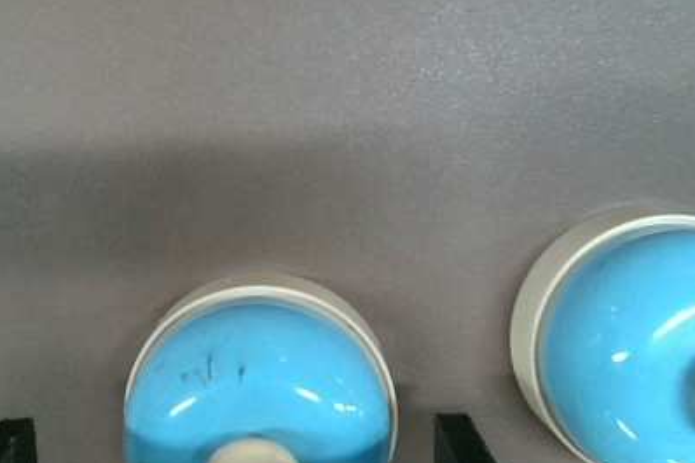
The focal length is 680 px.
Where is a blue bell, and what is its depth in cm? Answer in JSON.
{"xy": [261, 432], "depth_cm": 12.4}
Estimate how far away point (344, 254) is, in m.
0.164
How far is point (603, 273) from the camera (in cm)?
14.2
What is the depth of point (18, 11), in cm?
16.1
